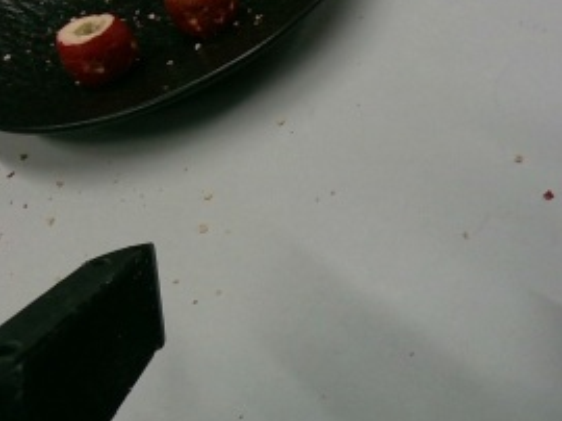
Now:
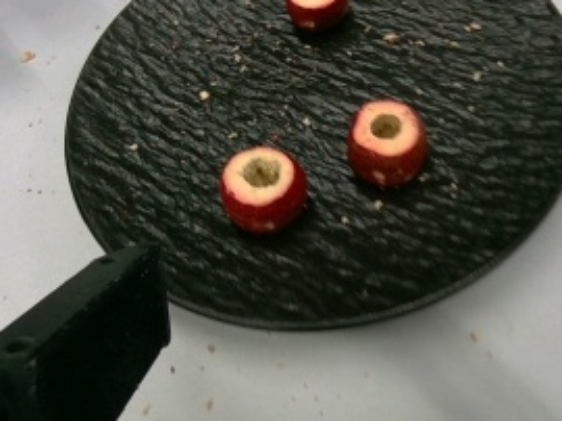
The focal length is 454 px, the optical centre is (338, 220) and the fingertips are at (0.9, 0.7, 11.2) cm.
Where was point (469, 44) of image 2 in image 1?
out of view
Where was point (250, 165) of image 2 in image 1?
[80, 25]
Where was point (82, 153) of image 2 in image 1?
out of view
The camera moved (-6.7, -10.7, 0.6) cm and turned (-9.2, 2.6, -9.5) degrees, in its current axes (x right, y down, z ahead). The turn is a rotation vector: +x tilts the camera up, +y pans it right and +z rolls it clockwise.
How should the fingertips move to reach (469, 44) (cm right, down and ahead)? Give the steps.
Same point in image 1: out of view, so can't triangulate
Depth ~ 19.5 cm
Right of the camera = (x - centre x) * depth / focal length = (469 - 338) * 19.5 / 454 = 5.6 cm
Down from the camera = (y - centre y) * depth / focal length = (44 - 220) * 19.5 / 454 = -7.6 cm
Offset = (right, down, depth) - fingertips = (5.6, -7.6, 19.5) - (0.9, 0.7, 11.2) = (4.7, -8.3, 8.3) cm
If I closed now, would that point be between the fingertips? no
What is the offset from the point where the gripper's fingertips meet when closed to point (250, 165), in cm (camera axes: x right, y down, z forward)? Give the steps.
Same point in image 1: (80, 25)
Lens distortion: small
Corrected for the turn = (80, 25) rotated by (9.2, -2.6, 9.5) degrees = (72, -124)
Disparity in y = -124 - 165 = -289 px
Pixels from centre = -124 - 220 = -344 px
Depth = (focal length * move down - pixels from centre * move ahead) / disparity = (454 * (-10.7) - (-344) * 0.6) / (-289) = (-4857.8 - (-206.4)) / (-289) = -4651.4 / (-289) = 16.1 cm
Right of the camera = (x - centre x) * depth / focal length = (250 - 338) * 16.1 / 454 = -3.1 cm
Down from the camera = (y - centre y) * depth / focal length = (165 - 220) * 16.1 / 454 = -2.0 cm
Offset = (right, down, depth) - fingertips = (-3.1, -2.0, 16.1) - (0.9, 0.7, 11.2) = (-4.0, -2.7, 4.9) cm
If I closed now, would that point be between the fingertips? no
